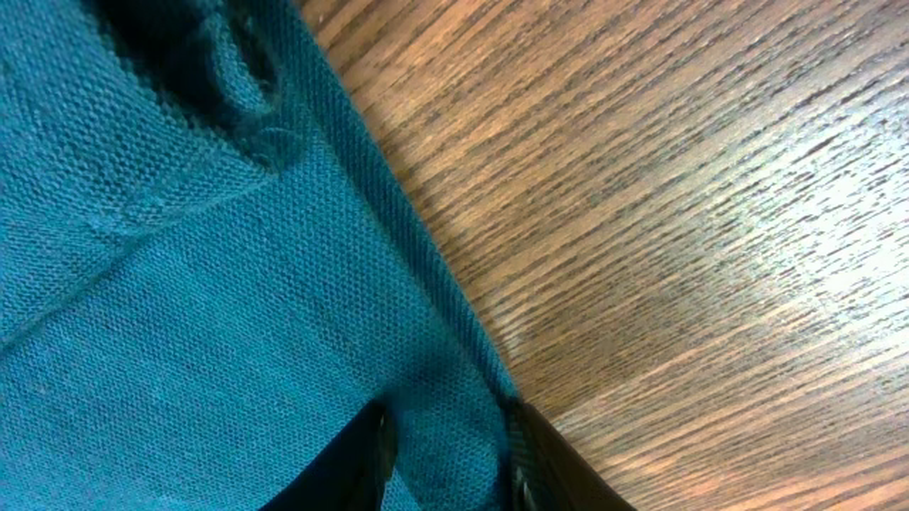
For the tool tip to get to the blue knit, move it 4.3 cm left, 2.6 cm up and 0.7 cm forward.
